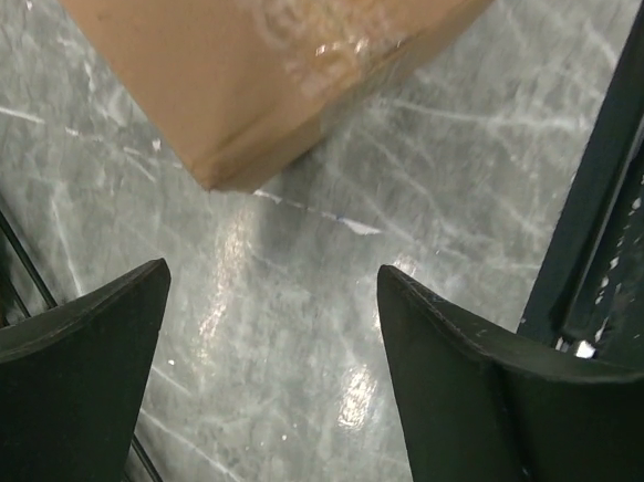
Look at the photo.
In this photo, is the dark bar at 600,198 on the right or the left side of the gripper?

Right.

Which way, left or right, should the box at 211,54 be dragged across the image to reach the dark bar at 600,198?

Right.

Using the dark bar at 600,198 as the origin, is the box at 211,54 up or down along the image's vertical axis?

Up.

